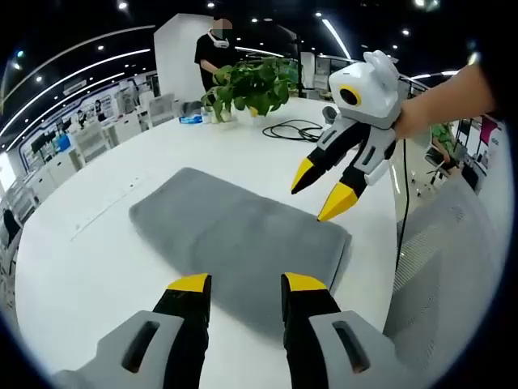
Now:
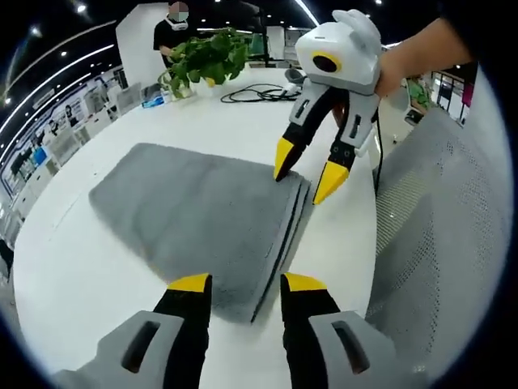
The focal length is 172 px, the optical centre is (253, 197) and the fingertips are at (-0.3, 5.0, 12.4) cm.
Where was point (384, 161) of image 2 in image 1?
[409, 217]
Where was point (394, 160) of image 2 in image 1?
[417, 218]
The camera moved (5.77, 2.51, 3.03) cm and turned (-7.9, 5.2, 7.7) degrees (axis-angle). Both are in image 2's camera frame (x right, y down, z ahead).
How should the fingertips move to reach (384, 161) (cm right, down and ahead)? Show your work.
Match in image 1: (409, 217)
Lens distortion: too large to triangulate
Depth by eye ≈ 21.8 cm
Right of the camera ≈ 21.7 cm
Down from the camera ≈ -6.0 cm
Offset = (right, down, depth) − fingertips = (21.7, -6.0, 21.8) − (-0.3, 5.0, 12.4) = (22.0, -11.0, 9.4) cm
Between the fingers? no
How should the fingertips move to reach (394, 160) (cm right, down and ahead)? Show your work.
Match in image 1: (417, 218)
Lens distortion: too large to triangulate
Depth by eye ≈ 19.5 cm
Right of the camera ≈ 21.9 cm
Down from the camera ≈ -5.7 cm
Offset = (right, down, depth) − fingertips = (21.9, -5.7, 19.5) − (-0.3, 5.0, 12.4) = (22.2, -10.7, 7.1) cm
Between the fingers? no
